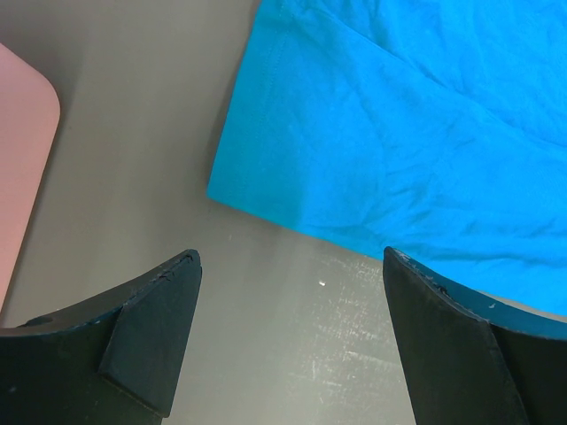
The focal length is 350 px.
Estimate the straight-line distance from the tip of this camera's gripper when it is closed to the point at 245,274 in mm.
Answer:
80

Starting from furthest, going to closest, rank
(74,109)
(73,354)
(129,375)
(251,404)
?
(251,404)
(74,109)
(129,375)
(73,354)

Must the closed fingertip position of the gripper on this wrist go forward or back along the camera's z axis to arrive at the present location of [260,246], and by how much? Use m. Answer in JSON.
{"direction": "forward", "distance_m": 0.073}

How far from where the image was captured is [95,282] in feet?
0.684

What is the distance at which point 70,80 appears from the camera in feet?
0.657

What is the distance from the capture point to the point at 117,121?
0.205 meters

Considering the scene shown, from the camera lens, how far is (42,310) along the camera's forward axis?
20.5 centimetres

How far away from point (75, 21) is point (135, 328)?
0.651ft

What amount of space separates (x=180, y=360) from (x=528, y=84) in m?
0.280

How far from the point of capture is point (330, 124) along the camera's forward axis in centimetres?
21.7

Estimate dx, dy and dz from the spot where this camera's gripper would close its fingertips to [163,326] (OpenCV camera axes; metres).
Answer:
(-0.040, 0.016, -0.043)

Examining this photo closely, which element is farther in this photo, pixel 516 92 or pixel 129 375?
pixel 516 92

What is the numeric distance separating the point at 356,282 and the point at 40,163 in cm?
20.3

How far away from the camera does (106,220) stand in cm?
20.7

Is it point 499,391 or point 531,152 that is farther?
point 531,152

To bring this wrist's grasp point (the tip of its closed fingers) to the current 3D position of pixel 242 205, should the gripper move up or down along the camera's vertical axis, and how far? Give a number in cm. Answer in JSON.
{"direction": "up", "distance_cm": 2.4}

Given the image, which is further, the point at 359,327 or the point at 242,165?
the point at 359,327

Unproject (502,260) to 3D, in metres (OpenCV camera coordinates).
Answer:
(0.147, 0.033, 0.234)

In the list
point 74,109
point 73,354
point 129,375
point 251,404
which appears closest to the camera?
point 73,354

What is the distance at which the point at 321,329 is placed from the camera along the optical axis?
0.231 meters

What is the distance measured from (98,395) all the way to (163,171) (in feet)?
0.513

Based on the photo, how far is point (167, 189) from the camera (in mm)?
212

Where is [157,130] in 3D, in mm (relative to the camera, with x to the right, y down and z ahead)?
(-79, -50, 209)

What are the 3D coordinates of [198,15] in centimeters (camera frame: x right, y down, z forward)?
(-5.5, -12.0, 20.9)

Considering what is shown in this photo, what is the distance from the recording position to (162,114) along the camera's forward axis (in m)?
0.209

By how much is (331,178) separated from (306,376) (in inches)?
5.25

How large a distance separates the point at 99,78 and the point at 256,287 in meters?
0.158
